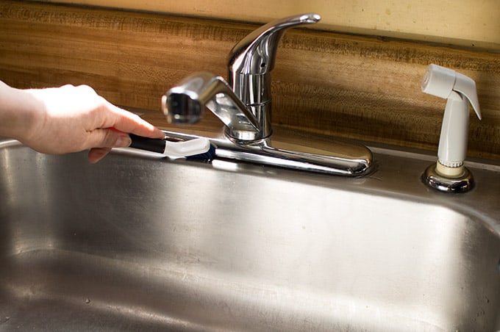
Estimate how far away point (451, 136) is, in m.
1.079
